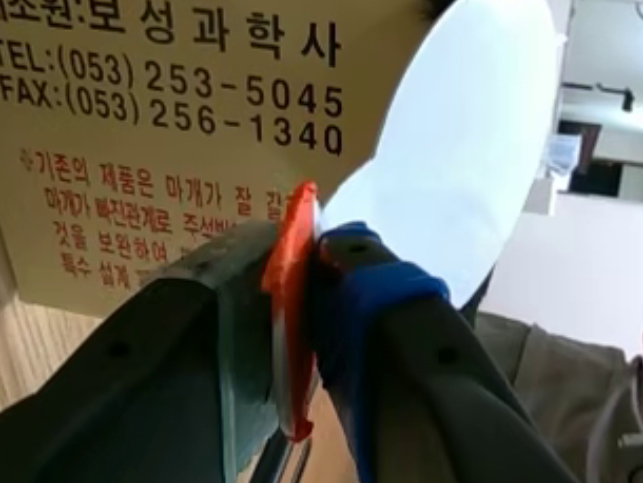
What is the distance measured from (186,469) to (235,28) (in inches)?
3.20

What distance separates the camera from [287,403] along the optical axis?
0.11 m

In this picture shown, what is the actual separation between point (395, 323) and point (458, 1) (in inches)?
2.50

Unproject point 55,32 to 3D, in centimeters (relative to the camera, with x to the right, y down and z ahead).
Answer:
(-4.9, -3.9, 15.7)

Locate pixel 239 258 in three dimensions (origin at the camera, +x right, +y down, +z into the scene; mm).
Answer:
(-11, 2, 112)

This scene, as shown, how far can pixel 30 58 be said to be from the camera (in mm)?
163

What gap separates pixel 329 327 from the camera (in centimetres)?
11.0

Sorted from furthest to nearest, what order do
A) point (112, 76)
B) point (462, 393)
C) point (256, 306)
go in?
point (112, 76), point (256, 306), point (462, 393)

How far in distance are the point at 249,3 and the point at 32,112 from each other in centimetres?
5.7

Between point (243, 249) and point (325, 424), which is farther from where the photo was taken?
point (325, 424)

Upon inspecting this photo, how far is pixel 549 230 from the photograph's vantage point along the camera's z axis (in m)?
2.46

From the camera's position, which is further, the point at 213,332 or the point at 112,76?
the point at 112,76

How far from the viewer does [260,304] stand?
0.362 feet

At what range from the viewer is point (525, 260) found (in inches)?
97.59

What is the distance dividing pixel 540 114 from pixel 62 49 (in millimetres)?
92

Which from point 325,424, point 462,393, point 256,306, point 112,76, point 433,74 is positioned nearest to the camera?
point 462,393

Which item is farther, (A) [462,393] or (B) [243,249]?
(B) [243,249]

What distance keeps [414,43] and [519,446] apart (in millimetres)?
82

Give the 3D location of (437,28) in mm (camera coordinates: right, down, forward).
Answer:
(19, -35, 135)

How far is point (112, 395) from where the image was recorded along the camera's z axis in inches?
3.15

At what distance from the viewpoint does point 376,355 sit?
0.10 metres

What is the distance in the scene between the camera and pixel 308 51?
5.62 inches

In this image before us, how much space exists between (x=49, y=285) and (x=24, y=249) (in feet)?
0.04
